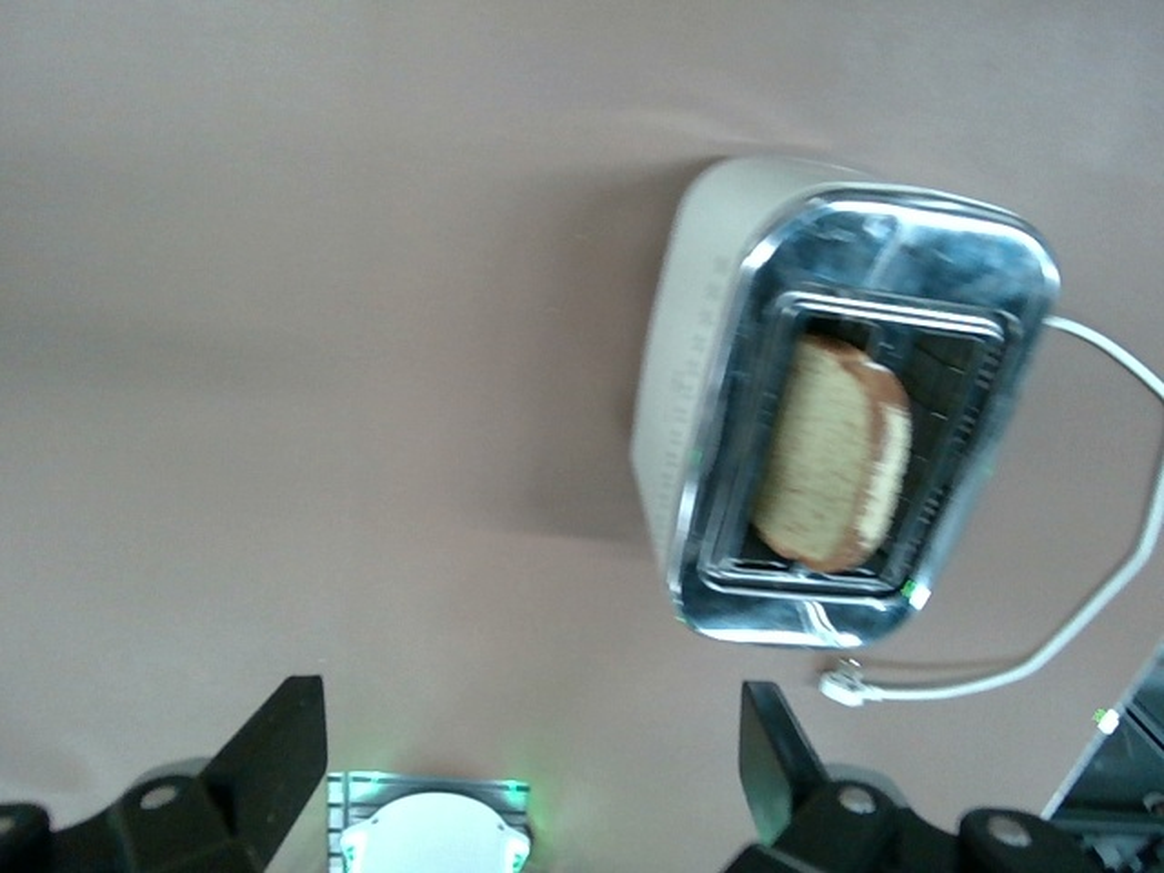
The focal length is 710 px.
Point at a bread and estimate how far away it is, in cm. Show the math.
Position in the image: (839, 455)
Edge pixels: (809, 566), (864, 353)
Size in pixels = √((864 − 809)² + (566 − 353)²) = 220 px
Actual size ≈ 10.3 cm
Depth = focal length × actual size / size in pixels = 710 × 10.3 / 220 = 33.2 cm
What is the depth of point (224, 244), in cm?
45.3
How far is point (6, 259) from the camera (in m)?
0.449
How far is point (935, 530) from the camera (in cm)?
37.0
